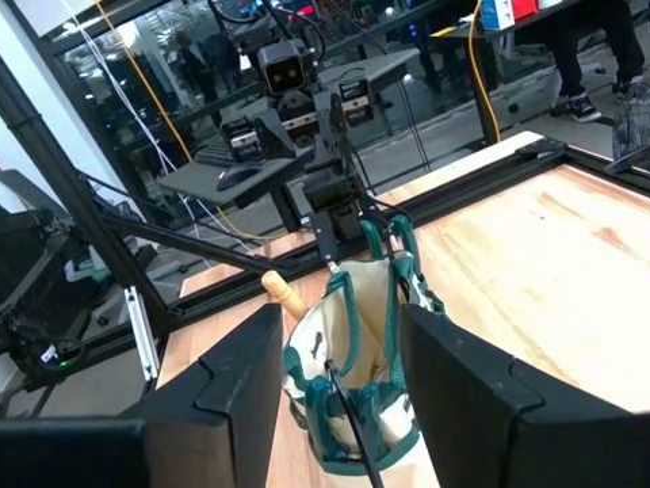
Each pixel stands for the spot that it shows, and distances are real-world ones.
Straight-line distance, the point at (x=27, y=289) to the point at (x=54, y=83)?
3.3m
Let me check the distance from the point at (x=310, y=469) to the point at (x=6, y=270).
2.8m
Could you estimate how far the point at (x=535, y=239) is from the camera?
0.6m
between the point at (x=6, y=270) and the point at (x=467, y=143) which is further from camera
the point at (x=467, y=143)
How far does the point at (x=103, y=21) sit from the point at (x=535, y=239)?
3.8m
